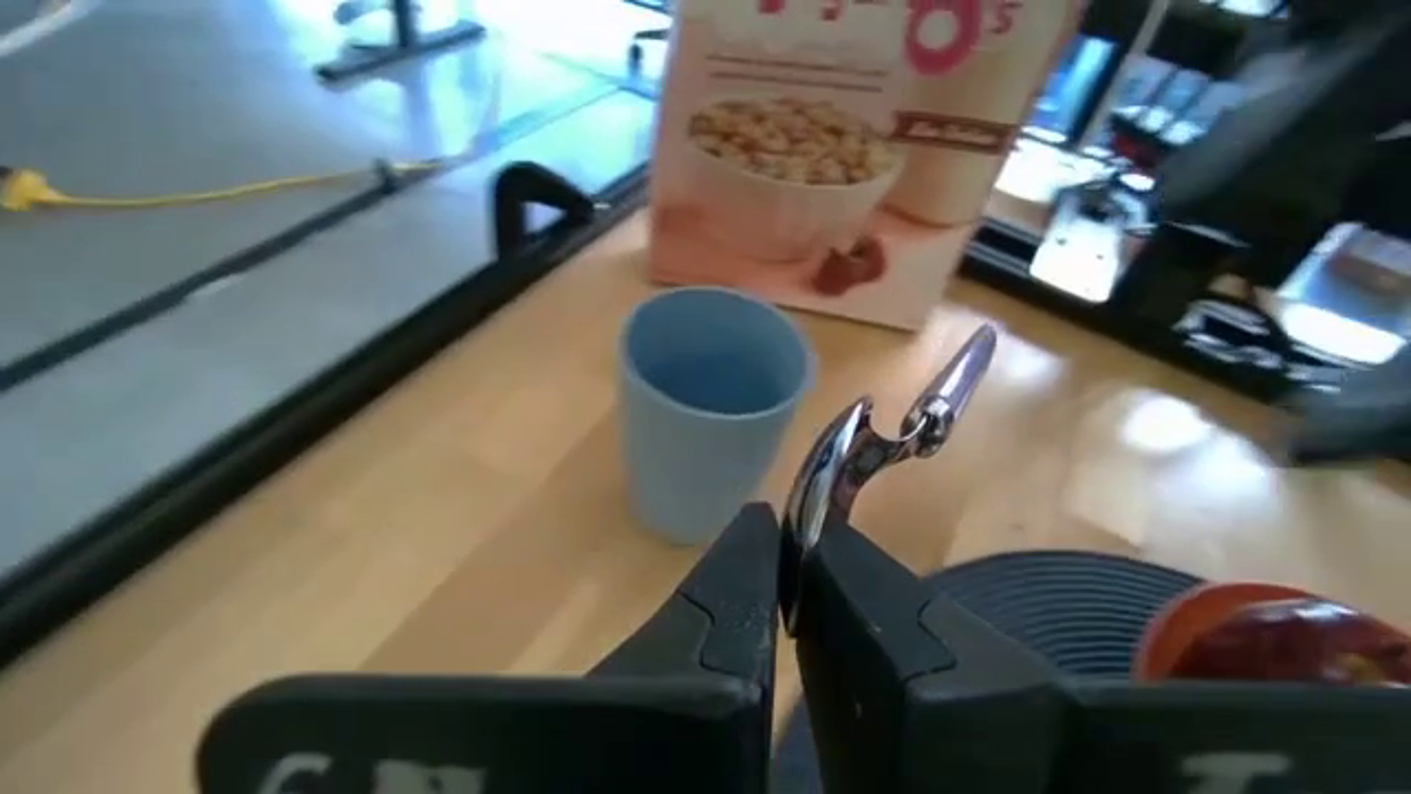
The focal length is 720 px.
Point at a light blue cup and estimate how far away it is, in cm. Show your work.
Location: (717, 353)
Opposite edges: (639, 517), (746, 297)
Size in pixels = sqrt((746 - 639)^2 + (517 - 297)^2) = 245 px
True size ≈ 11.0 cm
Distance from the camera = focal length * true size / size in pixels = 720 * 11.0 / 245 = 32.3 cm
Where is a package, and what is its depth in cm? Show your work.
Location: (845, 109)
Opposite edges: (659, 108), (1000, 165)
Size in pixels = sqrt((1000 - 659)^2 + (165 - 108)^2) = 346 px
True size ≈ 19.8 cm
Distance from the camera = focal length * true size / size in pixels = 720 * 19.8 / 346 = 41.2 cm
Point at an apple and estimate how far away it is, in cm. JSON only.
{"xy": [1286, 640], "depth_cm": 26.2}
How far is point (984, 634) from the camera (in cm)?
6.6
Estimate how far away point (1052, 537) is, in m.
0.374
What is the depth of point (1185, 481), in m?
0.420
